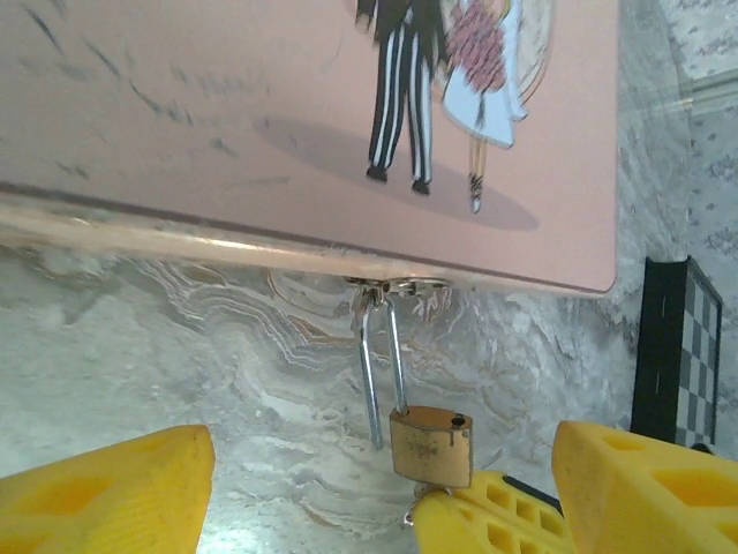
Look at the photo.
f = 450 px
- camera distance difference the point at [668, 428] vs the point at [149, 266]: 0.29 m.
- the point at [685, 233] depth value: 0.63 m.
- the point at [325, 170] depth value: 0.09 m.
